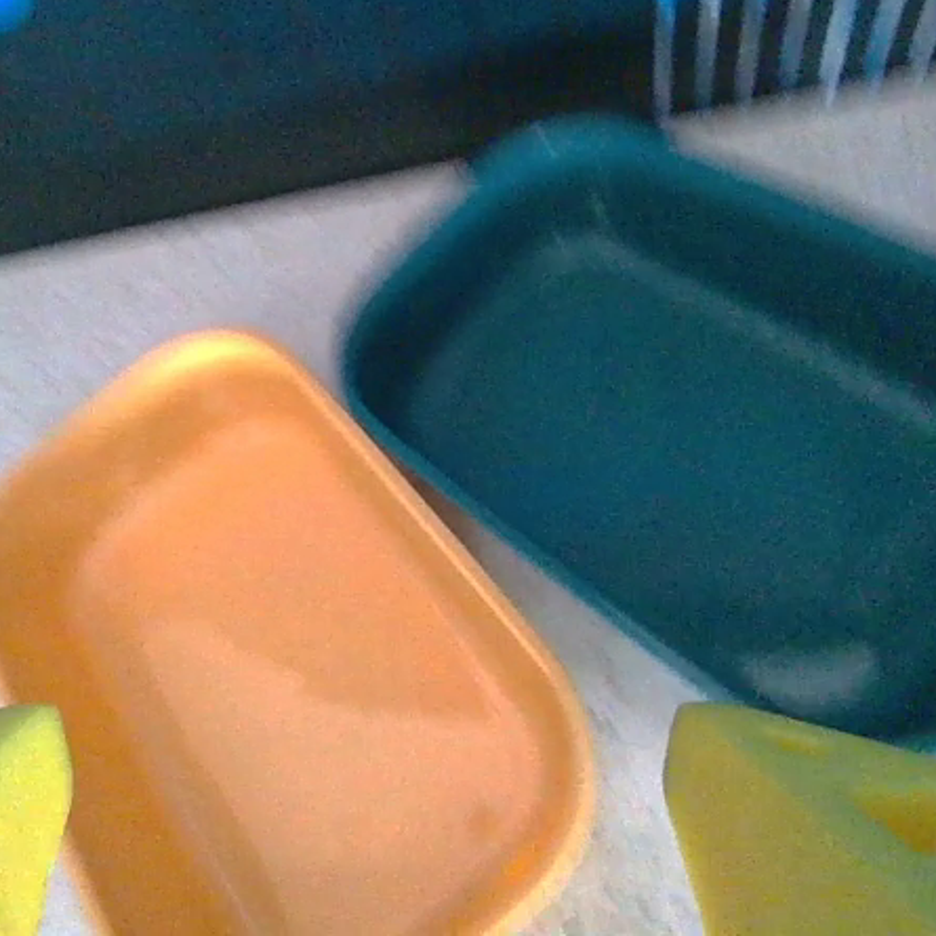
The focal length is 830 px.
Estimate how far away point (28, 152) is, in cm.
42.8
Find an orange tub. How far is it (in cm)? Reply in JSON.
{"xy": [329, 741], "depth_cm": 31.6}
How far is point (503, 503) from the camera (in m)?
0.34
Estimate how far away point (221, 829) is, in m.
0.31
